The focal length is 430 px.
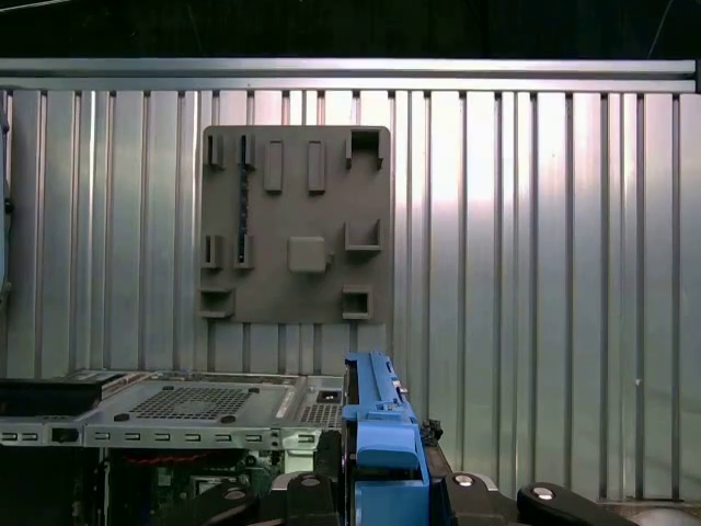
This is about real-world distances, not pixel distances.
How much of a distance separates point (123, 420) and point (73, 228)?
0.270 meters

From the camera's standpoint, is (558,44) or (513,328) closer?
(513,328)

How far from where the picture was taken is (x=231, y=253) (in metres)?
0.473

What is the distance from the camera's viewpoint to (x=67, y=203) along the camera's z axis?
1.595 feet

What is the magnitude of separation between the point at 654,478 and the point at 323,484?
1.755 feet

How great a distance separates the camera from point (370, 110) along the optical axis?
0.484 meters

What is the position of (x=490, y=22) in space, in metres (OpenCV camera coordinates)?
(0.425, -0.748, 1.308)

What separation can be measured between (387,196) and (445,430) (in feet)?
0.870

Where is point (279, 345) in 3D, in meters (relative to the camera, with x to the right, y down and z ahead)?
(-0.078, 0.086, 0.481)

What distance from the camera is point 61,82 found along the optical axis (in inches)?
19.23

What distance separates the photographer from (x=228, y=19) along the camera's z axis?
1320 millimetres

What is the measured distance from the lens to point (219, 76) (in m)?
0.487

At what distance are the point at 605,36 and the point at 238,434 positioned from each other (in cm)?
155.6

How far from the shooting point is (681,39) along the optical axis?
1.312 m

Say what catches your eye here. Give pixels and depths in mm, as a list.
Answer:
- blue rail [378, 439]: 123 mm

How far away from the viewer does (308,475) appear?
0.111 m

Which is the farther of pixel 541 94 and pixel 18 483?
pixel 541 94

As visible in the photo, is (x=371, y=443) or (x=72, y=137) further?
(x=72, y=137)
